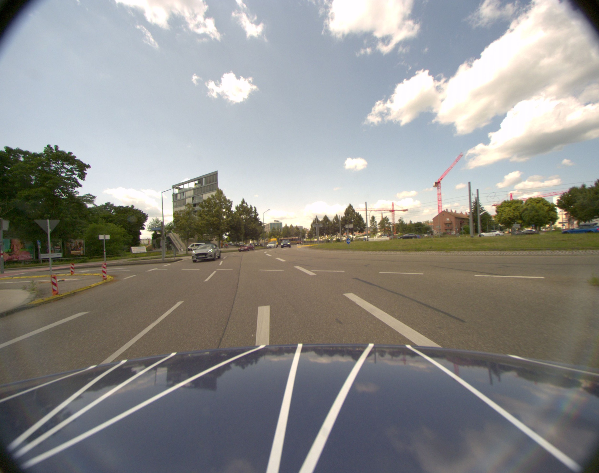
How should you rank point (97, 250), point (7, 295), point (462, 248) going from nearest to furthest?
point (7, 295), point (462, 248), point (97, 250)

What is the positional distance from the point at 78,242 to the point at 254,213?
31630 mm

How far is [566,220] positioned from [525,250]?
71.3m

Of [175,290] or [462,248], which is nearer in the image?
[175,290]

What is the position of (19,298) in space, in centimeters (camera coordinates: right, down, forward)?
(-1049, 224, 784)

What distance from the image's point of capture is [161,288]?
8304mm

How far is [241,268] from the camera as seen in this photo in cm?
1270

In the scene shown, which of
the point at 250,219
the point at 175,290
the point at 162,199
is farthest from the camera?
the point at 250,219

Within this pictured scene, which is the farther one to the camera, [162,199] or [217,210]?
[217,210]

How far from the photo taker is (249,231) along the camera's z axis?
176 feet

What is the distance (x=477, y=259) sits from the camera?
10.8 meters

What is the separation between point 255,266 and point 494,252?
1432 cm

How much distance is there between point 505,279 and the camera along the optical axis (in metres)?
6.45

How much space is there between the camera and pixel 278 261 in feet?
50.1

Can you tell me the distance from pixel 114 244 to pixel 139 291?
4204 centimetres

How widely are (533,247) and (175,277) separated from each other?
20535mm

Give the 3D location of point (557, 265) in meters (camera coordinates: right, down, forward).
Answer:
(9.82, 1.04, 8.03)

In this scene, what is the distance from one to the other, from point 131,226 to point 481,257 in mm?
90159

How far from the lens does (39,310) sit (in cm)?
623

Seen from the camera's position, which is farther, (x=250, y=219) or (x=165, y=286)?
(x=250, y=219)

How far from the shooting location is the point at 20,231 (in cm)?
2544

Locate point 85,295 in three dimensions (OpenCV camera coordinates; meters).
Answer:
(-7.99, 2.10, 7.82)

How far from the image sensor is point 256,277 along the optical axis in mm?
9355
